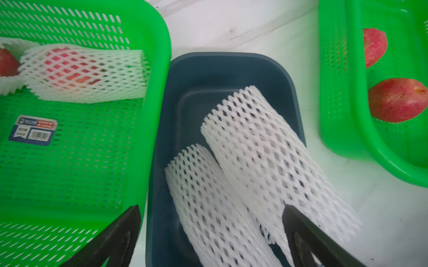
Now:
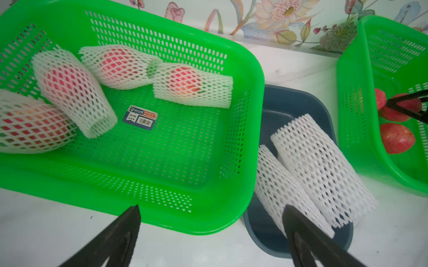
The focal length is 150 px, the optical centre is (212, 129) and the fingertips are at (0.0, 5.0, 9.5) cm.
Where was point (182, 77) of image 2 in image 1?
[55, 64]
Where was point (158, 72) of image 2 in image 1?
[23, 64]
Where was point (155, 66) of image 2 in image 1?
[20, 55]
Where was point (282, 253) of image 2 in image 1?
out of view
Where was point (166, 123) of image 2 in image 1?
[71, 132]
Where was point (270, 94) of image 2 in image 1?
[206, 66]
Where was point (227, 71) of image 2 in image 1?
[134, 42]
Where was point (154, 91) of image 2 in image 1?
[34, 92]
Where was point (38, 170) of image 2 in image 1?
out of view
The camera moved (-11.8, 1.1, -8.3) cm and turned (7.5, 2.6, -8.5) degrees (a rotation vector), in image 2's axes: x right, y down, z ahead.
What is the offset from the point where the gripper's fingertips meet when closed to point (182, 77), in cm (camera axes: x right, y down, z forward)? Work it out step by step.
In image 1: (55, 64)
Lens distortion: small
Corrected for the turn = (55, 64) rotated by (-7.5, -2.6, 8.5) degrees = (60, 61)
Shift in x = 60 − 182 = -122 px
Pixels from centre = 60 − 212 = -152 px
Depth = (focal length × move right − pixels from centre × move ahead) ÷ shift = (150 × (-11.8) − (-152) × (-8.3)) ÷ (-122) = (-1770 − 1261.6) ÷ (-122) = -3031.6 ÷ (-122) = 24.8 cm
Right of the camera ≈ -4.9 cm
Down from the camera ≈ -8.2 cm
Offset = (right, down, depth) − fingertips = (-4.9, -8.2, 24.8) − (0.0, 5.0, 9.5) = (-4.9, -13.2, 15.3) cm
Would the fingertips close on that exact spot? no
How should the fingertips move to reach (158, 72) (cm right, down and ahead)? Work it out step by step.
In image 1: (23, 64)
Lens distortion: small
Corrected for the turn = (23, 64) rotated by (-7.5, -2.6, 8.5) degrees = (27, 56)
Shift in x = 27 − 158 = -131 px
Pixels from centre = 27 − 212 = -185 px
Depth = (focal length × move right − pixels from centre × move ahead) ÷ shift = (150 × (-11.8) − (-185) × (-8.3)) ÷ (-131) = (-1770 − 1535.5) ÷ (-131) = -3305.5 ÷ (-131) = 25.2 cm
Right of the camera ≈ -9.1 cm
Down from the camera ≈ -9.0 cm
Offset = (right, down, depth) − fingertips = (-9.1, -9.0, 25.2) − (0.0, 5.0, 9.5) = (-9.1, -14.0, 15.7) cm
Would the fingertips close on that exact spot? no
